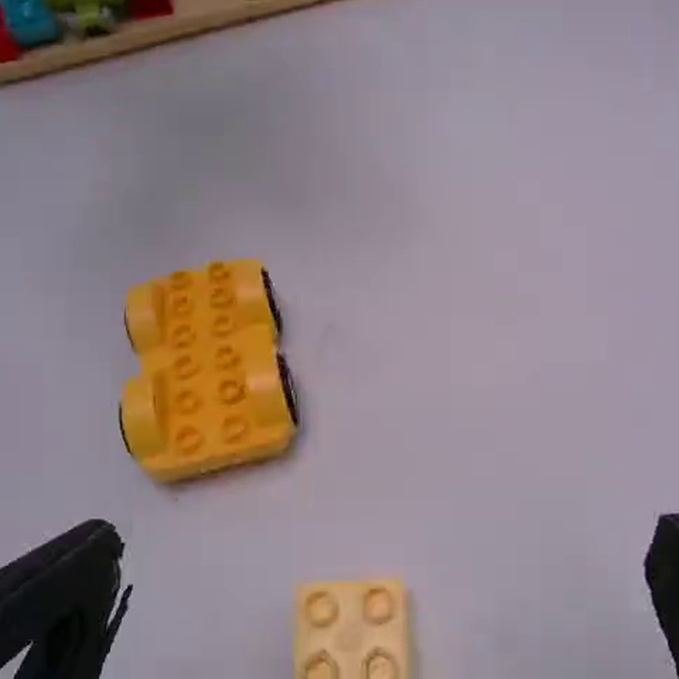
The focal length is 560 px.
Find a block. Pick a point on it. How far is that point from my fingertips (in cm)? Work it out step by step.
Where the fingertips would meet: pixel (387, 549), depth ~ 9.5 cm
Block: pixel (351, 631), depth ~ 15.2 cm
Ahead = object depth - fingertip depth = 15.2 - 9.5 = 5.7 cm
Right of the fingertips ~ -1.0 cm
Down from the fingertips ~ 4.4 cm
Total distance = sqrt(ahead**2 + right**2 + down**2) = sqrt(5.7**2 + (-1.0)**2 + 4.4**2) = 7.3 cm
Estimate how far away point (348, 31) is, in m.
0.42
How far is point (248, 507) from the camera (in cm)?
19.7
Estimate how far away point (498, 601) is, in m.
0.17
